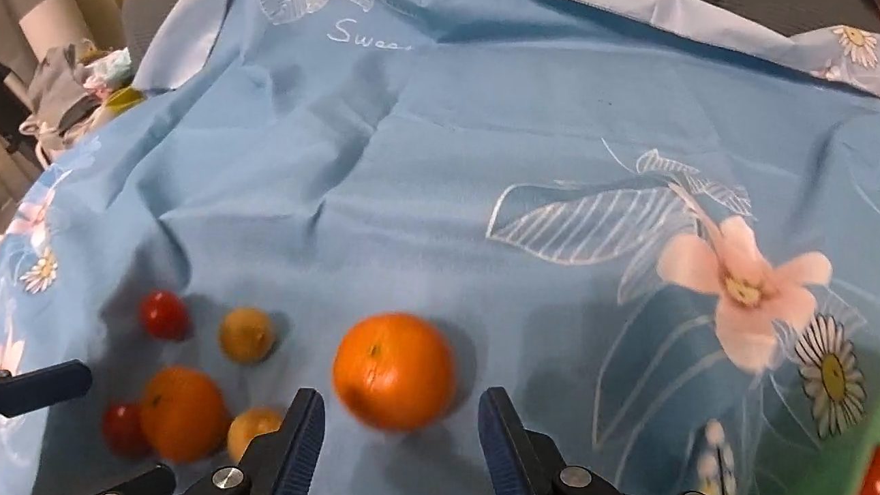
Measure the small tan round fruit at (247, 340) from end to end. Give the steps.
Actual size: about 2.3 cm
Opposite edges: (247, 307), (247, 364)
Apparent size = 364 - 307 = 57 px
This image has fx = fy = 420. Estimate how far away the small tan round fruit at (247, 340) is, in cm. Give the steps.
Distance = focal length * actual size / apparent size = 420 * 2.3 / 57 = 16.9 cm
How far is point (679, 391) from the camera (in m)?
0.107
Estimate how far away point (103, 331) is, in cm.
15.8
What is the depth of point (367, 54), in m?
0.305
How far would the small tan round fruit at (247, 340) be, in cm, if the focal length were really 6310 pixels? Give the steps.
Distance = focal length * actual size / apparent size = 6310 * 2.3 / 57 = 254.6 cm
